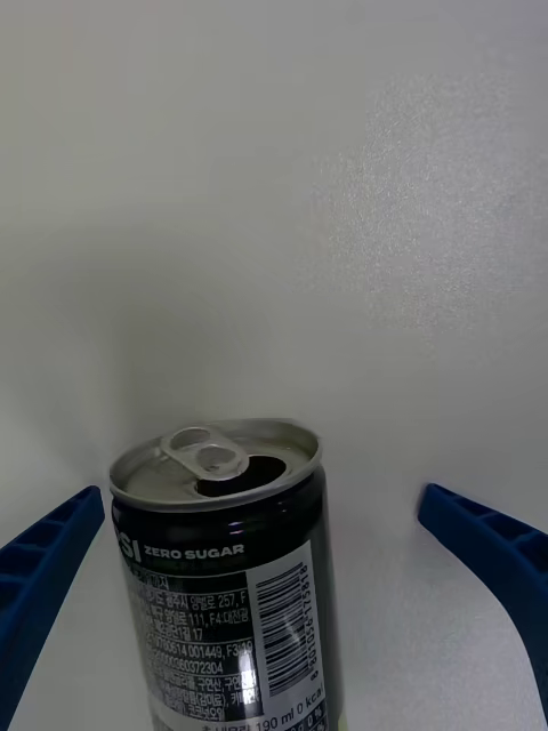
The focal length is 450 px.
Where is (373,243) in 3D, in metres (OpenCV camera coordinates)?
(0.028, -0.034, 0.124)

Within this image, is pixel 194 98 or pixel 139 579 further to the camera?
pixel 194 98

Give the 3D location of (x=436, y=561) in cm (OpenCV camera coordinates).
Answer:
(5.1, 6.0, 13.9)

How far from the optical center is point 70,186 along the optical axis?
129 millimetres

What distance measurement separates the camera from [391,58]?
115 millimetres

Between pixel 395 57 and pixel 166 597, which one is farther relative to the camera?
pixel 395 57

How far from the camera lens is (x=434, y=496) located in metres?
0.131

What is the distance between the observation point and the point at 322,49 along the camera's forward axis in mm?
117

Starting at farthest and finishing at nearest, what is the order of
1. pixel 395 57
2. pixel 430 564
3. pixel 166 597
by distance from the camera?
pixel 430 564 > pixel 395 57 > pixel 166 597

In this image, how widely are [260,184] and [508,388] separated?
0.296 feet

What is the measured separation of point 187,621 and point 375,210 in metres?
0.111

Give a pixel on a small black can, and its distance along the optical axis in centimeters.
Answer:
(223, 572), 9.0 centimeters

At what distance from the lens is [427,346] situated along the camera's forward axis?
0.127 meters

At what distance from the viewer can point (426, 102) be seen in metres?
0.116

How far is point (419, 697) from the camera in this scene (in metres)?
0.148

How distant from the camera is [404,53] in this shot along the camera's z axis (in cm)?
11.5

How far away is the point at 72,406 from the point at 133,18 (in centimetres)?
11.1

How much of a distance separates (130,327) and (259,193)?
5.5 cm
